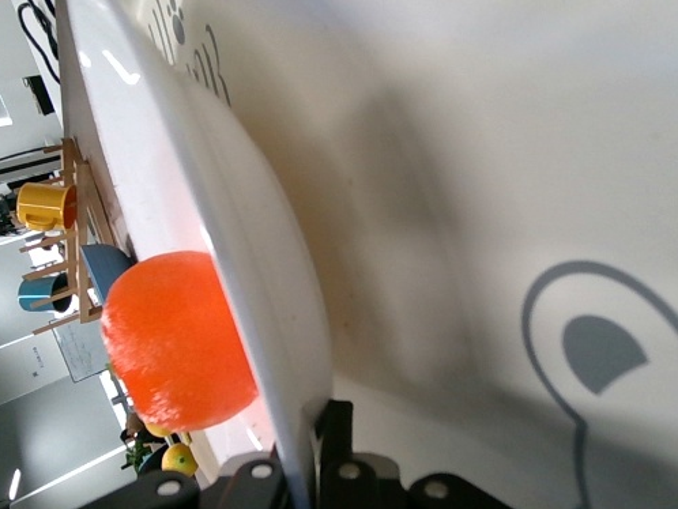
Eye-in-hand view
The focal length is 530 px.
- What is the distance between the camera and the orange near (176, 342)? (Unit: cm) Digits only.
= 18.4
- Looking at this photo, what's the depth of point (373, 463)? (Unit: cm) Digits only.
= 12.9
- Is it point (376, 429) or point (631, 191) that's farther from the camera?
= point (376, 429)
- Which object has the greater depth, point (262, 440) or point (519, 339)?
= point (262, 440)
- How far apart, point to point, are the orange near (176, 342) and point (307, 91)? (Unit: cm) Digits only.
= 9.6
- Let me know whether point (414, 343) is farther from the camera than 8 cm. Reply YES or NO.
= YES
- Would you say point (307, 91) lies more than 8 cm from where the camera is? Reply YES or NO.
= YES
